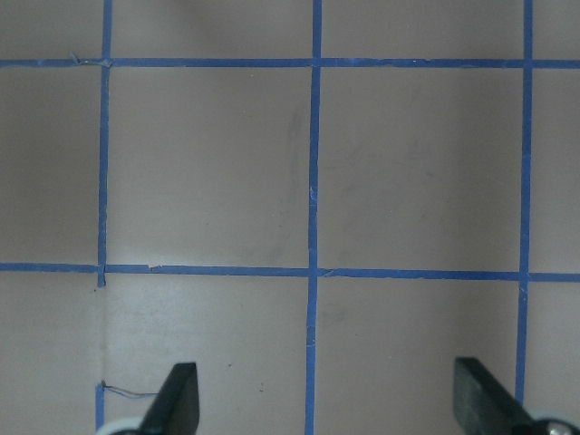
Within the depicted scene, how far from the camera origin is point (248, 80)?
483 mm

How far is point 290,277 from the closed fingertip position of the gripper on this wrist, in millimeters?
327

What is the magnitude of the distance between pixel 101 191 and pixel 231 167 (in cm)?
15.5

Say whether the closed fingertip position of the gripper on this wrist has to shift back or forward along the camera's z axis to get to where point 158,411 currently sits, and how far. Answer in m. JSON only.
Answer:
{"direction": "back", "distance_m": 0.047}

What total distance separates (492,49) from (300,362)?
0.419 m

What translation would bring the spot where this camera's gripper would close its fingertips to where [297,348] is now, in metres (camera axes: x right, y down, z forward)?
(-0.005, 0.094, 0.329)

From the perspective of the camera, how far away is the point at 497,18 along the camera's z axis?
472mm

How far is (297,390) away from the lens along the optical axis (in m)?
0.490

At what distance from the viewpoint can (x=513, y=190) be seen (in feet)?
1.562

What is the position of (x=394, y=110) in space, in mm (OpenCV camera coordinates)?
(117, -122, 478)

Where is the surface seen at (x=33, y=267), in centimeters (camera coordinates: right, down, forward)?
(-30.5, 5.9, 49.7)

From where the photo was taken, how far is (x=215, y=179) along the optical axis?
48.7cm

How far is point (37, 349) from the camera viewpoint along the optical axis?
49.9 cm

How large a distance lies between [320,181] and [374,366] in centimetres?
22.2

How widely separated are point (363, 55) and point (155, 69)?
0.786 ft

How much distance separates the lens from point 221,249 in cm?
48.9

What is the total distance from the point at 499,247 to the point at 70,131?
0.513 meters

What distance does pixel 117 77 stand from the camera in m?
0.488

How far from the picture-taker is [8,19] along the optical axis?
1.606 ft

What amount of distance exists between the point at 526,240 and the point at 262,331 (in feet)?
1.044

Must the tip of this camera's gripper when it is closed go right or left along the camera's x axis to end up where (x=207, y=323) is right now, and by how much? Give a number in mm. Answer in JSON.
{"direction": "left", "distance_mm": 110}

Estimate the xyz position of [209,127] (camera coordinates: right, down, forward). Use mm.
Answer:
(-95, -104, 486)
